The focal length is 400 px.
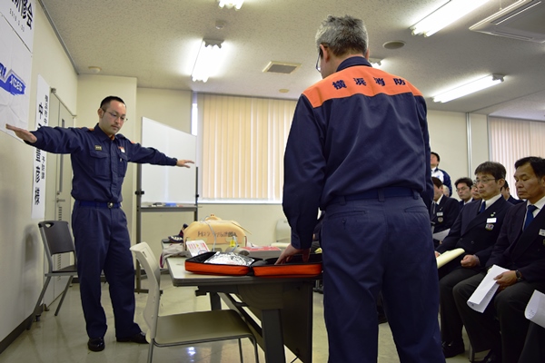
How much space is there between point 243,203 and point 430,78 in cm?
341

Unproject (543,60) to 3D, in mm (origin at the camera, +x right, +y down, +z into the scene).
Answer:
(3423, -1531, 5066)

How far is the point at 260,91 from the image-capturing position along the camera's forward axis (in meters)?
6.47

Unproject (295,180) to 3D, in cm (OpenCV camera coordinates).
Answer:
(8, 0, 137)

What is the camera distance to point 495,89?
246 inches

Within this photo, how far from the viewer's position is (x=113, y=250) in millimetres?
2820

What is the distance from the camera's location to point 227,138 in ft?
21.8

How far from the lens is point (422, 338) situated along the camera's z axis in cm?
130

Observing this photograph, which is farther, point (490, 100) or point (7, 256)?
point (490, 100)

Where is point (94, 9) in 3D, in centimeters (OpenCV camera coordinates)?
(-170, -164, 382)

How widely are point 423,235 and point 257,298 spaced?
0.63 meters

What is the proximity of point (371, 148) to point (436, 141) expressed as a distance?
699 centimetres

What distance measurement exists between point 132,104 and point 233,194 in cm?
210

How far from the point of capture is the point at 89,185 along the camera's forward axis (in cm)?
273

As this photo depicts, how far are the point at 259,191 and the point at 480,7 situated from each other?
162 inches

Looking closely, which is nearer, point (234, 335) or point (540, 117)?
point (234, 335)

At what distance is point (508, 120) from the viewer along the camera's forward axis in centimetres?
820

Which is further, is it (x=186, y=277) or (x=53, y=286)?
(x=53, y=286)

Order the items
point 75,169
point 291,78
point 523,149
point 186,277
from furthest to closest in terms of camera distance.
point 523,149
point 291,78
point 75,169
point 186,277

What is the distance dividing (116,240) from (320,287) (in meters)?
2.50

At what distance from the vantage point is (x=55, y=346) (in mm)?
2797

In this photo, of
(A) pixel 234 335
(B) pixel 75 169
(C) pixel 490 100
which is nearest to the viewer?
(A) pixel 234 335

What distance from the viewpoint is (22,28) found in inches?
120
